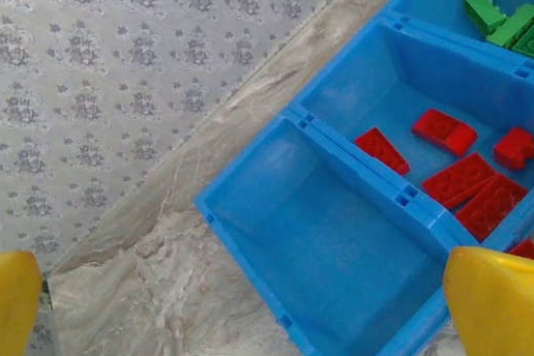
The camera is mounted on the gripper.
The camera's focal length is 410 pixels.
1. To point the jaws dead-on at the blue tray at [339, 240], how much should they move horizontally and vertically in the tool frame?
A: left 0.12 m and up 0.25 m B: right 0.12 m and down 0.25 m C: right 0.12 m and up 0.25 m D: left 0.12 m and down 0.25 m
B
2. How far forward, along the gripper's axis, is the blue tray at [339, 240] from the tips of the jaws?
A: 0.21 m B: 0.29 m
B
